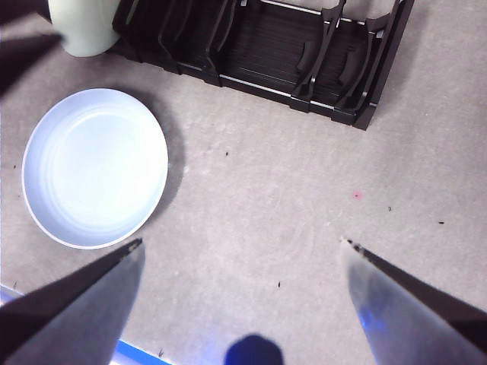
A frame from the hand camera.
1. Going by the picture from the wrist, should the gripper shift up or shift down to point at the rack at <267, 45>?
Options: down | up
up
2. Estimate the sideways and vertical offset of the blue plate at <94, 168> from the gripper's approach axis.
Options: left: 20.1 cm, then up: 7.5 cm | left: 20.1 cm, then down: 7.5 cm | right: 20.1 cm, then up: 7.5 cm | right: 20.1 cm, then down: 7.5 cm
left: 20.1 cm, then down: 7.5 cm
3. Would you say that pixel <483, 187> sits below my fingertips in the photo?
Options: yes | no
no
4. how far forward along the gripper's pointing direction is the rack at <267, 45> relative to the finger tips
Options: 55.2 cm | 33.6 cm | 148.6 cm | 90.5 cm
33.6 cm
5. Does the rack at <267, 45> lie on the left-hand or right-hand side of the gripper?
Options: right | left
right
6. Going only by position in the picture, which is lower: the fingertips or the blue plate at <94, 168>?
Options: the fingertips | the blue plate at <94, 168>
the fingertips
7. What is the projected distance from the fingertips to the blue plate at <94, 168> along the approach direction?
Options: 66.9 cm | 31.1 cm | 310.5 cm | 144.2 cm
31.1 cm
